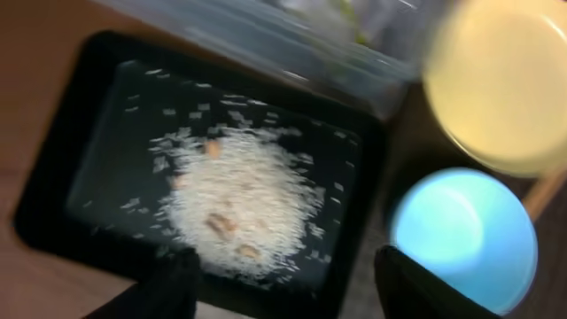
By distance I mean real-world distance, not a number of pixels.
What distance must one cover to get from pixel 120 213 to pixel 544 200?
1.343 ft

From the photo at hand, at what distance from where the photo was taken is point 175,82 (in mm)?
274

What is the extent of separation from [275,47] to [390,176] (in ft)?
0.526

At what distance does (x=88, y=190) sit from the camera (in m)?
0.262

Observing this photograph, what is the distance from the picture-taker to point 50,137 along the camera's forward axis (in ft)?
0.756

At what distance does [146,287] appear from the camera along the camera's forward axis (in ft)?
0.214

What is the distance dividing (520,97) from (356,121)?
0.180 metres

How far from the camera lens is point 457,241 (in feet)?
0.901

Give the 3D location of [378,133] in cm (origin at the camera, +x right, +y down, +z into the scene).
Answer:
(8.1, -2.4, 25.2)

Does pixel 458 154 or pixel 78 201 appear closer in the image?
pixel 78 201

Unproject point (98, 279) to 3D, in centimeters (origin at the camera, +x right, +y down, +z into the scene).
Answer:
(-17.1, 10.9, 26.0)

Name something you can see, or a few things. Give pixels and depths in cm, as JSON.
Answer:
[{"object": "shallow black tray", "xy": [97, 168], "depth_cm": 26.4}]

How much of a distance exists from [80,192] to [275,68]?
21.4 centimetres

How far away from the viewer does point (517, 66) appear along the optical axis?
29.2cm

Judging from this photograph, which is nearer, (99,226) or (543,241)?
(99,226)

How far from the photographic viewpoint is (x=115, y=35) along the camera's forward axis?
242 mm

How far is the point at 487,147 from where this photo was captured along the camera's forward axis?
0.927 feet
